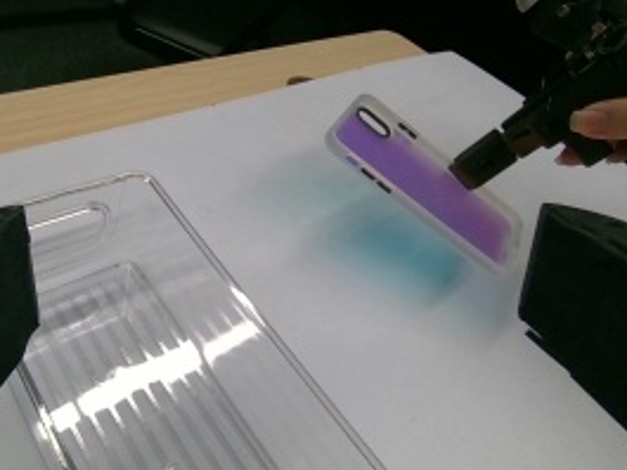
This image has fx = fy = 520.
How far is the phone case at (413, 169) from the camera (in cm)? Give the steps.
True size ≈ 14.8 cm
Opposite edges: (343, 116), (517, 247)
Size in pixels = √((517 − 343)² + (247 − 116)²) = 218 px
Distance from the camera = focal length × true size ÷ size in pixels = 520 × 14.8 ÷ 218 = 35.3 cm
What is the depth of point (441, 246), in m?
0.40
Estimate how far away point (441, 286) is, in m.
0.37
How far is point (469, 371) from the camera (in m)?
0.33
